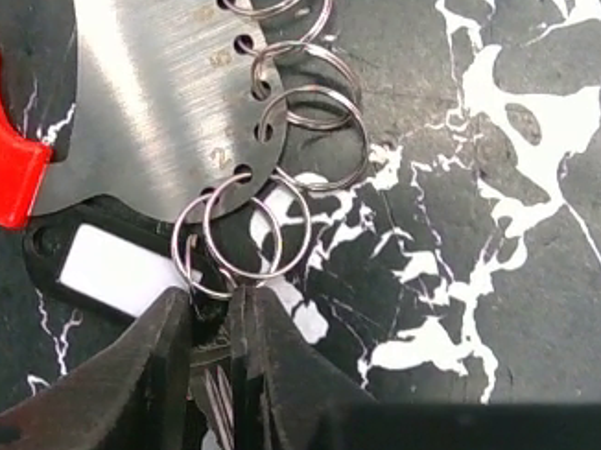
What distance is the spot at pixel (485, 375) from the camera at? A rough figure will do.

Estimated at 6 in.

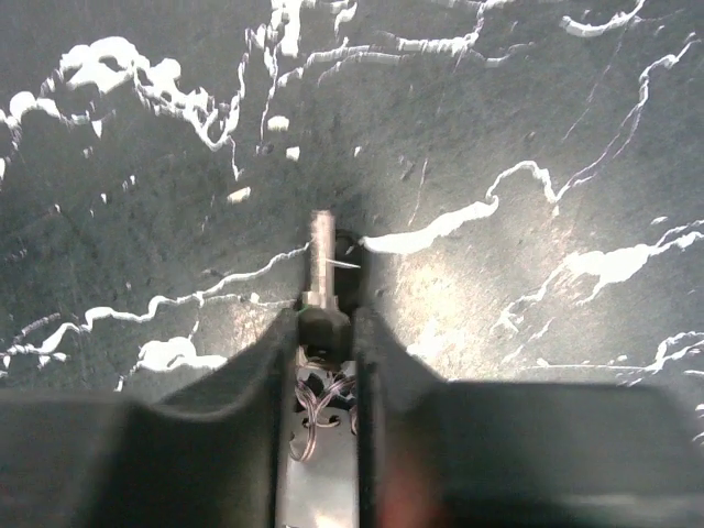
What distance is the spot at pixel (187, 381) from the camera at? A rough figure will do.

Estimated at 6 in.

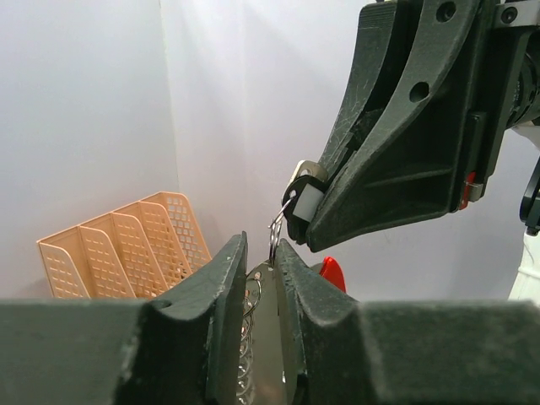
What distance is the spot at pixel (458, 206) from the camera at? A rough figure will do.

Estimated at 7 in.

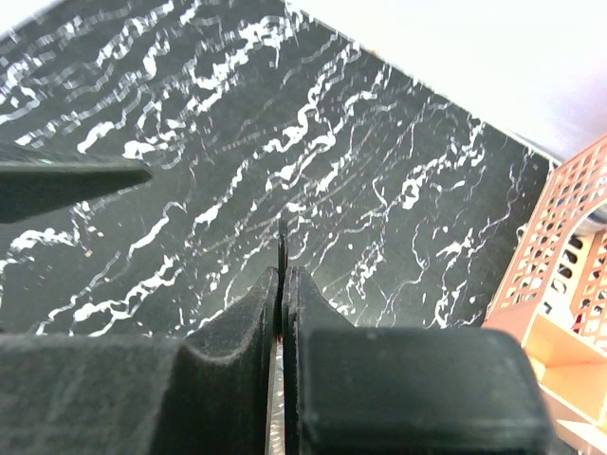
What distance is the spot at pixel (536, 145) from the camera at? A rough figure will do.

Estimated at 21 in.

